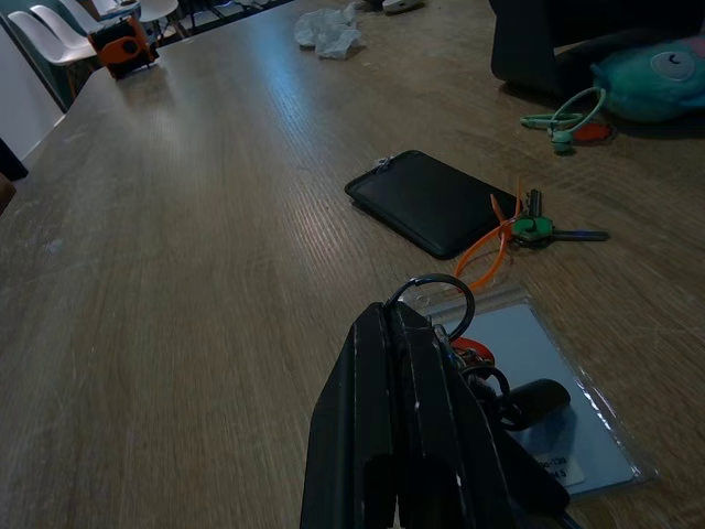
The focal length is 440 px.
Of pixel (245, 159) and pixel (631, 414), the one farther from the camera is pixel (245, 159).
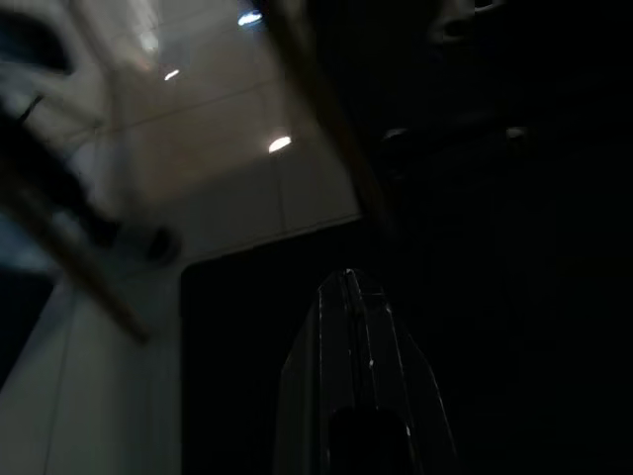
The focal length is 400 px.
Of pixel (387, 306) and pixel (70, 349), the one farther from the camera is pixel (70, 349).
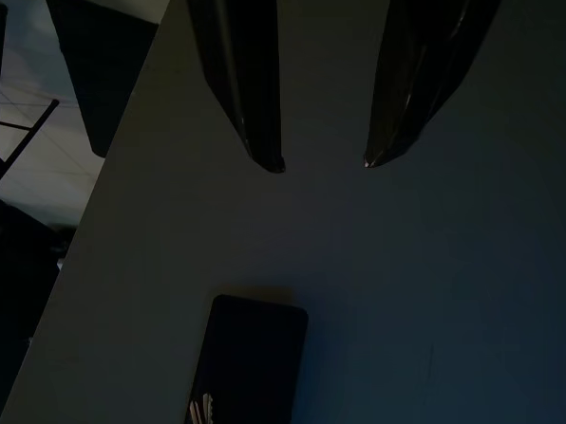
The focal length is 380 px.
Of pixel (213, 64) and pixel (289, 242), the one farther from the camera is pixel (289, 242).
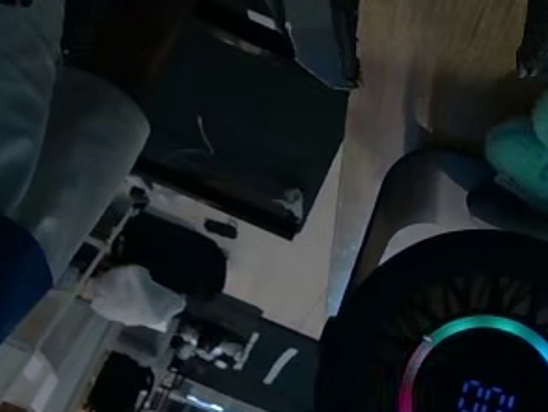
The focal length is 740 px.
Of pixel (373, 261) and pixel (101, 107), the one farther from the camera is pixel (101, 107).
